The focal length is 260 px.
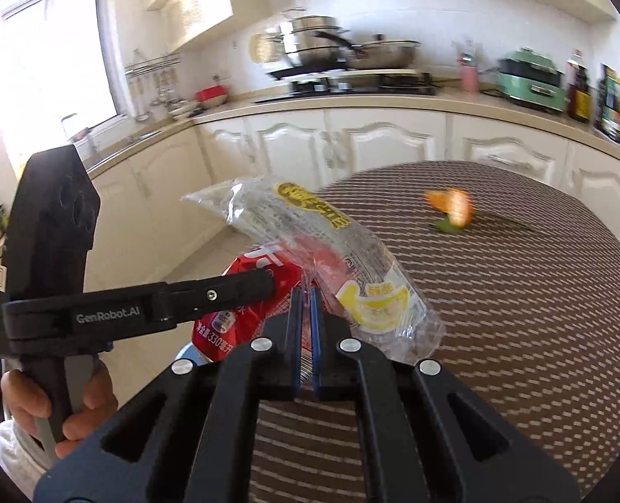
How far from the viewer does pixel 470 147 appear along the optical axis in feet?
1.96

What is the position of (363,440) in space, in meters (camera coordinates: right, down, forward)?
(0.013, 0.047, 0.049)

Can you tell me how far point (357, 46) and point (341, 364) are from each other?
964 millimetres

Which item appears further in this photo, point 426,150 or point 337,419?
point 426,150

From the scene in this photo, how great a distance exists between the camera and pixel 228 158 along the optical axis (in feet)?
3.97

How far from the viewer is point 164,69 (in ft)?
4.17

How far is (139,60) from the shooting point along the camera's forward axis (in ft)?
3.54

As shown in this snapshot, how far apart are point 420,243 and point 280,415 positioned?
8.59 inches

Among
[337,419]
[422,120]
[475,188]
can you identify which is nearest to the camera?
[337,419]

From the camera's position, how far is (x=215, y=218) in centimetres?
149.6

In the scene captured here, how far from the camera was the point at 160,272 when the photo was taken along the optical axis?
1.23 meters

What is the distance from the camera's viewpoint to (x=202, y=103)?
1.48 meters

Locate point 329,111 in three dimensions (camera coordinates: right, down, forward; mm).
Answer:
(66, -474, 773)

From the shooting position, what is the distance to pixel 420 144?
68.6 centimetres

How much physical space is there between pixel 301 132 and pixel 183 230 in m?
0.87

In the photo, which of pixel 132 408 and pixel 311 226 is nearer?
pixel 132 408

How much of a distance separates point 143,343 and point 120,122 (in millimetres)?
1380

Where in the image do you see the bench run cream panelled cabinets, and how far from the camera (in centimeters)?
[387, 142], 74.3 centimeters
